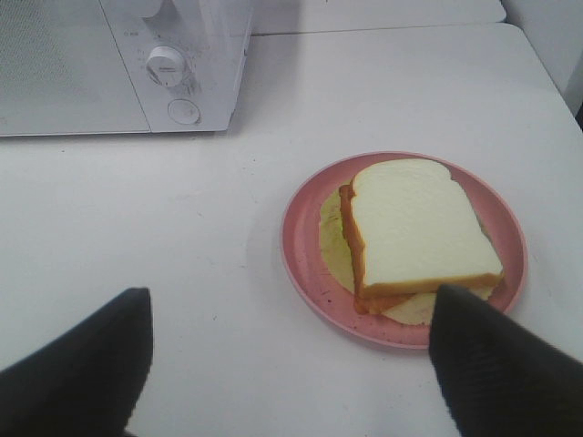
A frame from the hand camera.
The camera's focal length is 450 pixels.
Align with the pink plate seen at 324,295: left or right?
Right.
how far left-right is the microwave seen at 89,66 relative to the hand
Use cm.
Left 20.0 cm.
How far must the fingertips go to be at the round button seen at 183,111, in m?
0.429 m.
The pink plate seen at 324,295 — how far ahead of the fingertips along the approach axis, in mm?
237 mm.
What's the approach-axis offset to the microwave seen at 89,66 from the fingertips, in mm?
395 mm.
